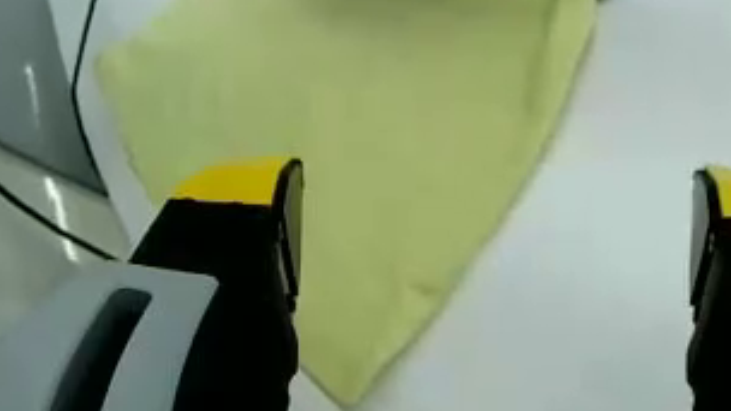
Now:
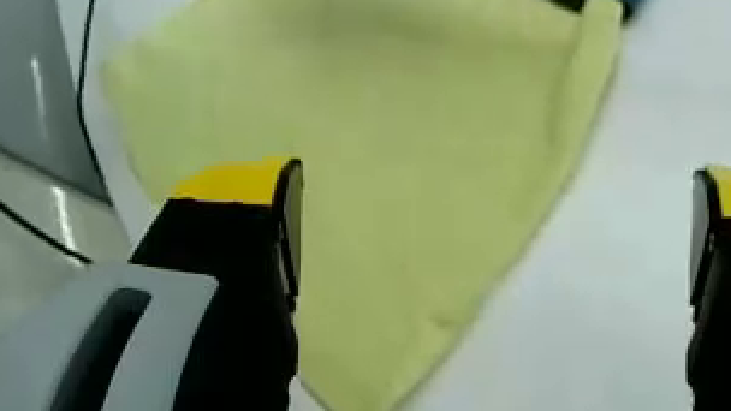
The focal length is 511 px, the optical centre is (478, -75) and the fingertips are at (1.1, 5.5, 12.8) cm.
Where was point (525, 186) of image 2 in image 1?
[504, 156]
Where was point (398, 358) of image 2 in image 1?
[381, 323]
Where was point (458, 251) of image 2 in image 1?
[440, 222]
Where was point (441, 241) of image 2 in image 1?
[424, 213]
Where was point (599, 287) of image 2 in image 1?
[579, 255]
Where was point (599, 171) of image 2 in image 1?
[577, 139]
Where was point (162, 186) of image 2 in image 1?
[161, 184]
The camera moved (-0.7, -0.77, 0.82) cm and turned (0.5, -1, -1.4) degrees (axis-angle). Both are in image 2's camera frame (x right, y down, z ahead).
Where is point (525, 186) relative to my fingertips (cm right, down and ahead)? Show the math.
Match in image 1: (504, 156)
Lens distortion: too large to triangulate
Depth by eye ~ 18.4 cm
Right of the camera ~ 1.8 cm
Down from the camera ~ 10.4 cm
Offset = (right, down, depth) - fingertips = (1.8, 10.4, 18.4) - (1.1, 5.5, 12.8) = (0.7, 4.9, 5.6) cm
Between the fingers? no
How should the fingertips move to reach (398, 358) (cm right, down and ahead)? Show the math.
Match in image 1: (381, 323)
Lens distortion: too large to triangulate
Depth by eye ~ 13.0 cm
Right of the camera ~ -2.8 cm
Down from the camera ~ 15.2 cm
Offset = (right, down, depth) - fingertips = (-2.8, 15.2, 13.0) - (1.1, 5.5, 12.8) = (-3.9, 9.7, 0.2) cm
Between the fingers? no
